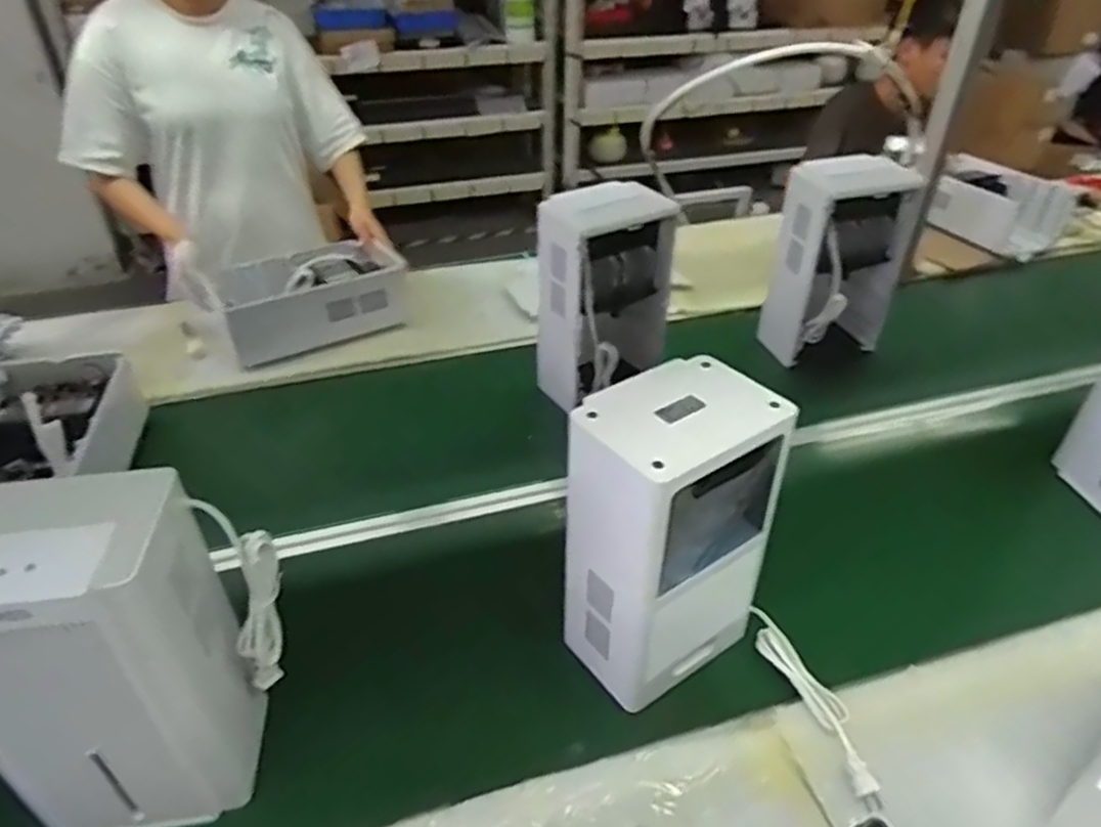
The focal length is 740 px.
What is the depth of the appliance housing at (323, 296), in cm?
150.2
